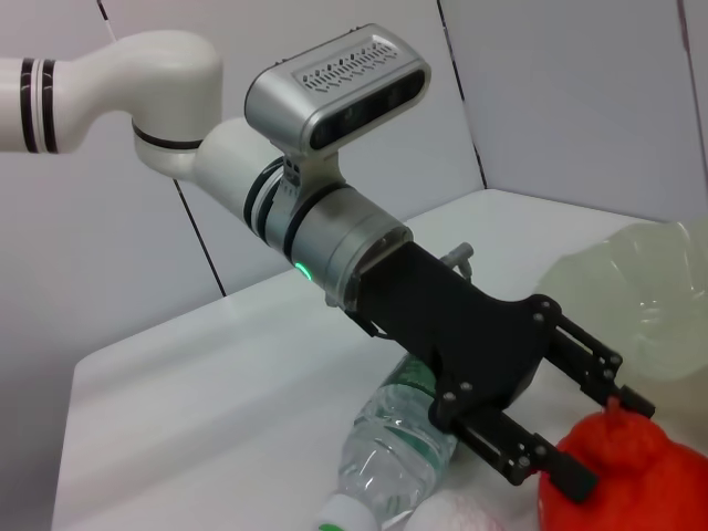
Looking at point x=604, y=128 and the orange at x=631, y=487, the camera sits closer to the orange at x=631, y=487.
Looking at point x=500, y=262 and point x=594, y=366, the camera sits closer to point x=594, y=366.
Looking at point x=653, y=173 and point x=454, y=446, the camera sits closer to point x=454, y=446.
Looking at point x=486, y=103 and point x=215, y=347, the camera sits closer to point x=215, y=347.
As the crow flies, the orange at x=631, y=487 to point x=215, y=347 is 51.5 cm.
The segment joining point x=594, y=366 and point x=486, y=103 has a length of 59.9 cm.
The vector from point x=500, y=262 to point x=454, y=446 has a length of 32.5 cm.
